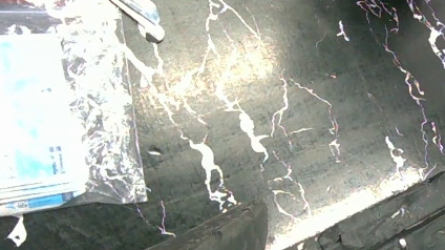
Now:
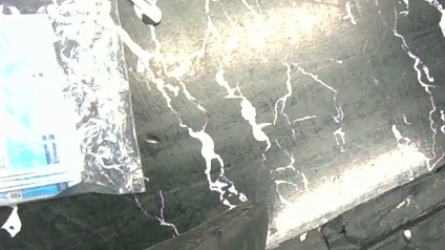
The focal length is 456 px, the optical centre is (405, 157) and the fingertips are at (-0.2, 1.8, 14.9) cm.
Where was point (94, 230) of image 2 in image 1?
[97, 240]
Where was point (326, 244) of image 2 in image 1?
out of view
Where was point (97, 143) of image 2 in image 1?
[101, 154]
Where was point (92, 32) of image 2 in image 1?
[99, 49]
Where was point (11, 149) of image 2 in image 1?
[19, 160]
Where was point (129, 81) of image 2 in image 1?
[132, 96]
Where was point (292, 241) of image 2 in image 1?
out of view
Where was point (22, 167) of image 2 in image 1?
[29, 177]
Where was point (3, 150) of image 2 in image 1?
[12, 161]
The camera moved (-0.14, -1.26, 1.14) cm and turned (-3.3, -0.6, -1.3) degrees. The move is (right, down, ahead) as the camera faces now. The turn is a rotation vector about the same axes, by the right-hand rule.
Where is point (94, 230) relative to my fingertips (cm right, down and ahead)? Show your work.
In image 1: (97, 240)
Lens distortion: small
With the camera's turn undone = (97, 240) rotated by (3.3, 0.6, 1.3) degrees = (105, 206)
Parallax in y = 206 - 230 = -24 px
Pixels from centre = 206 - 157 = 49 px
Depth = (focal length * move down - pixels from centre * move ahead) / parallax = (456 * (-1.26) - 49 * 1.14) / (-24) = (-574.56 - 55.86) / (-24) = -630.42 / (-24) = 26.3 cm
Right of the camera ≈ -18.2 cm
Down from the camera ≈ 4.3 cm
From the fingertips = (right, down, depth) - fingertips = (-18.2, 4.3, 26.3) - (-0.2, 1.8, 14.9) = (-18.0, 2.5, 11.4) cm
Would closing now pinch that exact spot? no
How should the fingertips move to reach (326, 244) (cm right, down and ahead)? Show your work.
In image 1: out of view, so can't triangulate
Estimated depth ≈ 32.4 cm
Right of the camera = (x - centre x) * depth / focal length = (326 - 405) * 32.4 / 456 = -5.6 cm
Down from the camera = (y - centre y) * depth / focal length = (244 - 157) * 32.4 / 456 = 6.2 cm
From the fingertips = (right, down, depth) - fingertips = (-5.6, 6.2, 32.4) - (-0.2, 1.8, 14.9) = (-5.4, 4.4, 17.5) cm
Would closing now pinch that exact spot? no
